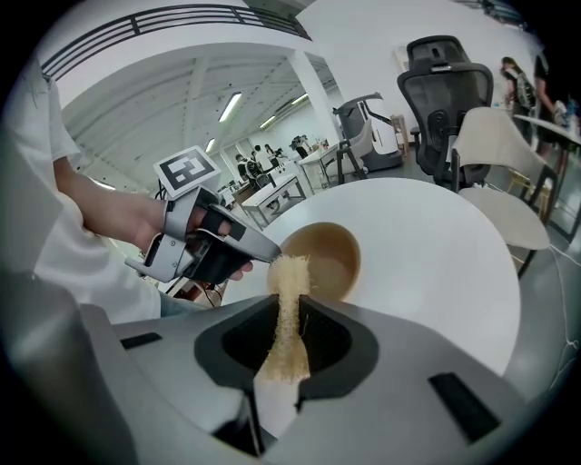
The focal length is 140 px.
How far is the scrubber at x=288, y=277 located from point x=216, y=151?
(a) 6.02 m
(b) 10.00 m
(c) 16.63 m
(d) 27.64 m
a

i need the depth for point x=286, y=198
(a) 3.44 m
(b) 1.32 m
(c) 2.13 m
c

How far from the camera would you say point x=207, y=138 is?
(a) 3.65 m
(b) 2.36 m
a

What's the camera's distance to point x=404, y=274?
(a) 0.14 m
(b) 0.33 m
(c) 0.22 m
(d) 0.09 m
a

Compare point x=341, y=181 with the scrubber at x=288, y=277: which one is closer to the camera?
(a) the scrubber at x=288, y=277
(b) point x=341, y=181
a

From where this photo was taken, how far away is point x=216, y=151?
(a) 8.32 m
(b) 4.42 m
b

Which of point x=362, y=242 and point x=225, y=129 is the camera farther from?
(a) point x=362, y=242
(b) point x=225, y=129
b

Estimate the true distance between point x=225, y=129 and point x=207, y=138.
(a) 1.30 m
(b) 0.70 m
b

